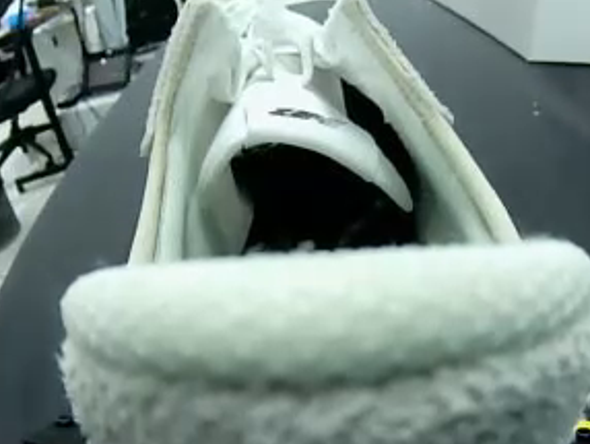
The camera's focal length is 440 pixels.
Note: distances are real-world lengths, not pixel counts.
Now find how far the spot at pixel <558, 135> is from the spot at pixel <60, 29>. -> About 256.3cm.
What's farther from the viewpoint: the spot at pixel <60, 29> or the spot at pixel <52, 271>? -> I think the spot at pixel <60, 29>.
What's nearer the camera in this picture, the spot at pixel <558, 135> or the spot at pixel <469, 222>? -> It's the spot at pixel <469, 222>.
Report the depth value at the spot at pixel <407, 81>. -> Somewhere near 9.6cm.
Which object has the greater depth, the spot at pixel <85, 137> or the spot at pixel <405, 164>? -> Farther: the spot at pixel <85, 137>
dist the spot at pixel <469, 222> to the spot at pixel <52, 271>? -> Best guess: 21.0cm.
